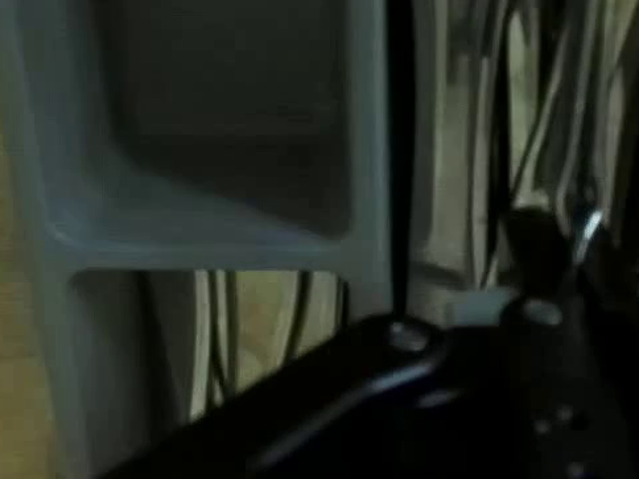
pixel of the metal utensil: (588, 33)
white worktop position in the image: no white worktop in view
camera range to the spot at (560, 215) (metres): 0.166
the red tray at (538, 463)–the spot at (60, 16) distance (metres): not visible
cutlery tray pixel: (369, 23)
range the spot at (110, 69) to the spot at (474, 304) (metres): 0.095
